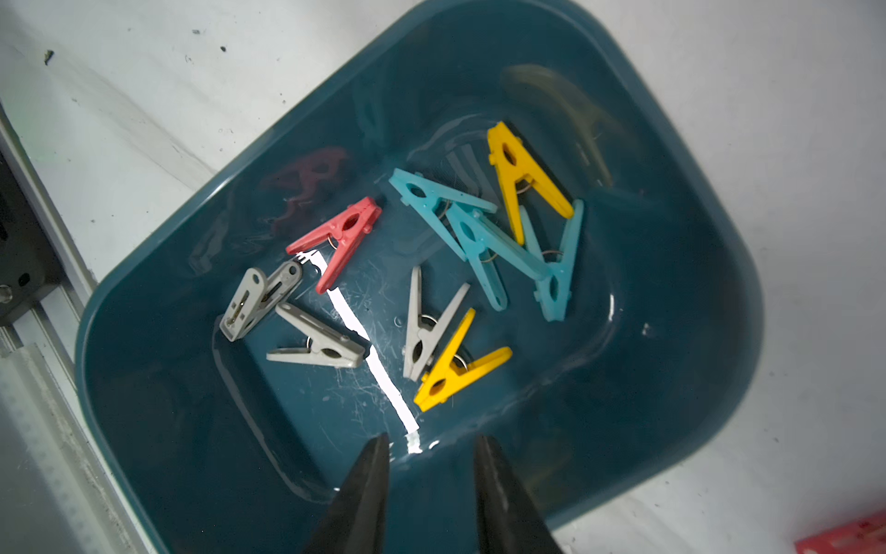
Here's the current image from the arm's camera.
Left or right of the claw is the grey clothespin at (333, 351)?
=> Relative to my fingers, the grey clothespin at (333, 351) is on my left.
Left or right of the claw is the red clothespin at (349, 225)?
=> Relative to my fingers, the red clothespin at (349, 225) is on my left.
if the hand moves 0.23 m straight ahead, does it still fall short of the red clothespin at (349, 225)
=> Nope.
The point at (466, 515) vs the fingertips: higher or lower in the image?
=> The point at (466, 515) is lower in the image.
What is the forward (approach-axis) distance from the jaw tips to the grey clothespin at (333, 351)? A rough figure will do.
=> The forward distance from the fingertips along the tool axis to the grey clothespin at (333, 351) is 8 cm.
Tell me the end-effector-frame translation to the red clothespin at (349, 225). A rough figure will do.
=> Using the gripper's own axes, the move from the fingertips to the red clothespin at (349, 225) is 5 cm left, 4 cm up and 10 cm forward.
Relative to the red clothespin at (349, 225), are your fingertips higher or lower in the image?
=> The fingertips are lower in the image.
